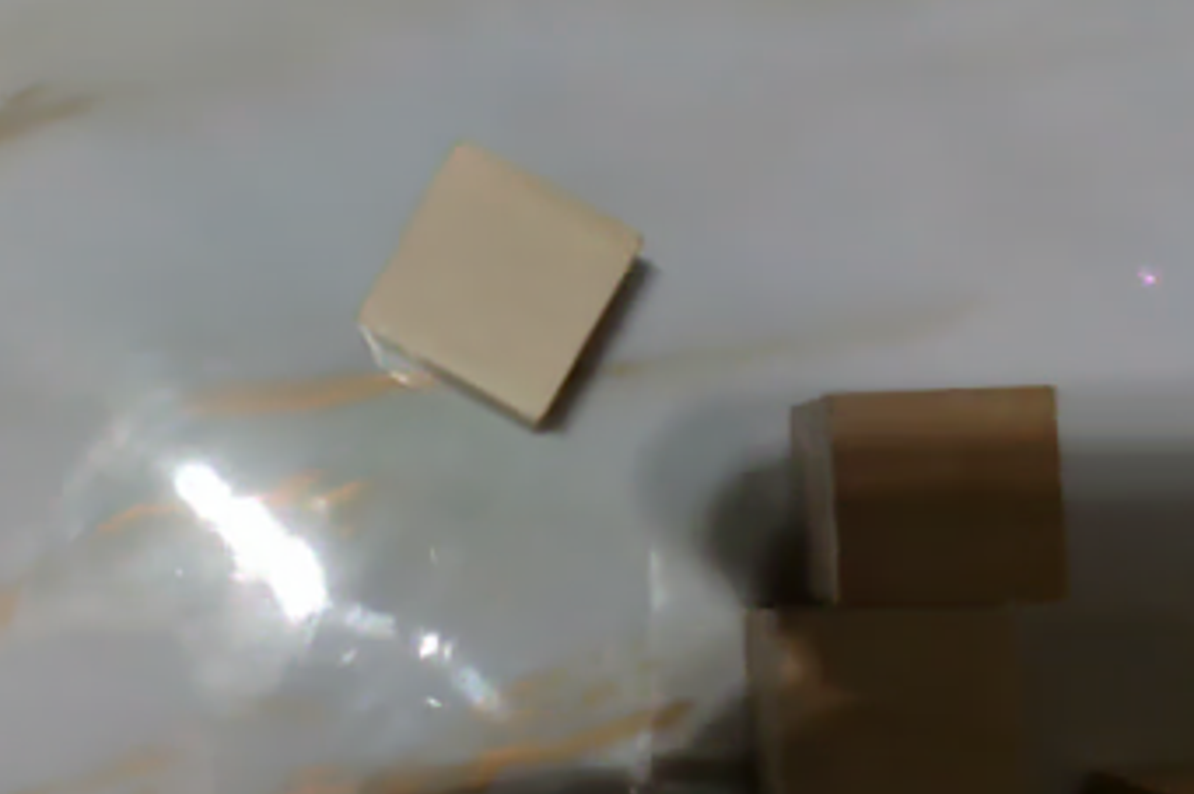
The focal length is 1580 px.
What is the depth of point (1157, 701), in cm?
23.9
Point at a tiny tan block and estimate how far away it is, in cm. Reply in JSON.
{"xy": [505, 274], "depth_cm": 21.7}
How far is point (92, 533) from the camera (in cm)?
24.6
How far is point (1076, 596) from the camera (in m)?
0.240
